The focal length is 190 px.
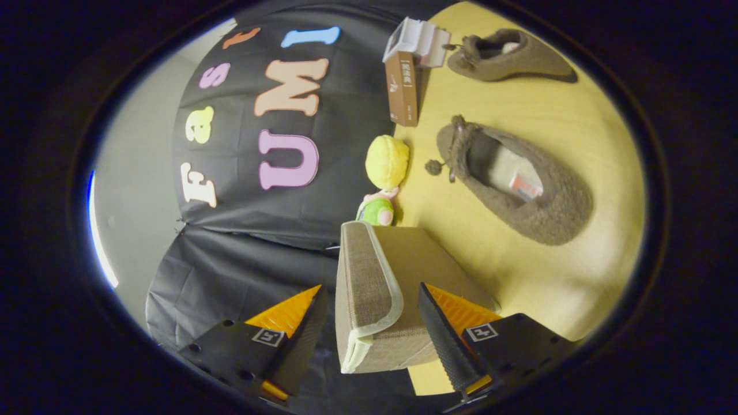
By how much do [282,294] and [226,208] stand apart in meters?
0.714

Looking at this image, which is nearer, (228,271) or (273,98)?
(273,98)

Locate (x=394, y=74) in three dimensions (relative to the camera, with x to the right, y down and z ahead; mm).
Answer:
(58, -453, 383)

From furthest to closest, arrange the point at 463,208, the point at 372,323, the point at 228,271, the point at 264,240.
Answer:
the point at 264,240 > the point at 228,271 > the point at 463,208 > the point at 372,323

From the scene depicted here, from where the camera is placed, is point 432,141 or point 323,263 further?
point 323,263

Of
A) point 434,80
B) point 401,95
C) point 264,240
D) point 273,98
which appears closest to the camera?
point 434,80

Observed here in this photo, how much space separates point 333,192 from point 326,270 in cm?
47.6

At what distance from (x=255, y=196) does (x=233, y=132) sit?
0.445 metres

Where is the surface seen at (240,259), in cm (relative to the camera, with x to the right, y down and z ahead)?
(-76.0, 29.1, 85.0)

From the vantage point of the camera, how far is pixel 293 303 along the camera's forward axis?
105mm

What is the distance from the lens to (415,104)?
41.5 centimetres

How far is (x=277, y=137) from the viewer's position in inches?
29.72

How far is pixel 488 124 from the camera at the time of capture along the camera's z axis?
0.209 m

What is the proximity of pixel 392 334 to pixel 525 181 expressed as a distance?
214 millimetres

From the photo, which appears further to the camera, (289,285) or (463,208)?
(289,285)

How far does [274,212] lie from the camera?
38.46 inches

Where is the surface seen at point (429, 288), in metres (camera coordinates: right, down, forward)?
(0.042, 0.064, 0.129)

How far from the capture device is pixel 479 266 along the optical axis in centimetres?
21.0

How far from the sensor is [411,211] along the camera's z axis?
476mm

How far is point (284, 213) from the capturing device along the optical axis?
38.75 inches

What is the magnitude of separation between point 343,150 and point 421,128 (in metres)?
0.487

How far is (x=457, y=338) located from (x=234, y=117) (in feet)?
3.782

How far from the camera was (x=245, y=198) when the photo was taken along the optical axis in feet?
2.998
